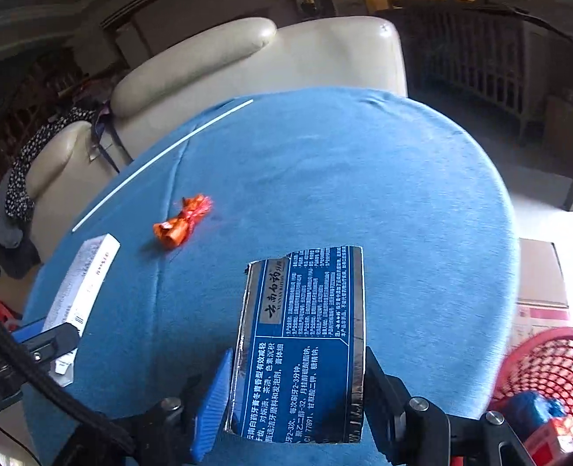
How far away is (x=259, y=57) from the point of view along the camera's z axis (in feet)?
2.120

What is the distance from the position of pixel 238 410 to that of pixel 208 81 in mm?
798

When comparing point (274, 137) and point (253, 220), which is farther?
point (274, 137)

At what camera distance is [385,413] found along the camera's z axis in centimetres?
6.7

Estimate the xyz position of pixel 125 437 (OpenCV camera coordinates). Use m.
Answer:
(-0.049, 0.057, 0.052)

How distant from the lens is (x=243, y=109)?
641mm

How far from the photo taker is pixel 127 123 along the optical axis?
0.694m

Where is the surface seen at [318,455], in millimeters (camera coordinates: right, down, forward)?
(18, 125, 116)

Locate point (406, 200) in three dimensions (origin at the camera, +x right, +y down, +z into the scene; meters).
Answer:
(0.112, -0.034, 0.240)

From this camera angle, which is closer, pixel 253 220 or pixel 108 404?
pixel 108 404

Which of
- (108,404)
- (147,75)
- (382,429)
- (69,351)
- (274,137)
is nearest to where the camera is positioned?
(382,429)

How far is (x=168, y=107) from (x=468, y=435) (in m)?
0.880

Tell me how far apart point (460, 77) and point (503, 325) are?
219.2 centimetres

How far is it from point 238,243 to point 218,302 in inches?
2.62

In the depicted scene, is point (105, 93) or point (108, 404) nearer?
point (108, 404)

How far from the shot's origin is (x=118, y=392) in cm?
18.1

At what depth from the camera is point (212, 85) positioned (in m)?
0.681

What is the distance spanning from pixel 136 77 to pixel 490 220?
86.0 centimetres

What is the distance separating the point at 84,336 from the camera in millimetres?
250

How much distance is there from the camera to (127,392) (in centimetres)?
18.0

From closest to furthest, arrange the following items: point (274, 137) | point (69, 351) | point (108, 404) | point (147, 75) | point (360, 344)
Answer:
1. point (360, 344)
2. point (69, 351)
3. point (108, 404)
4. point (274, 137)
5. point (147, 75)

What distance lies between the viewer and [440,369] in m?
0.130

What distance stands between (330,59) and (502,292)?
740 millimetres
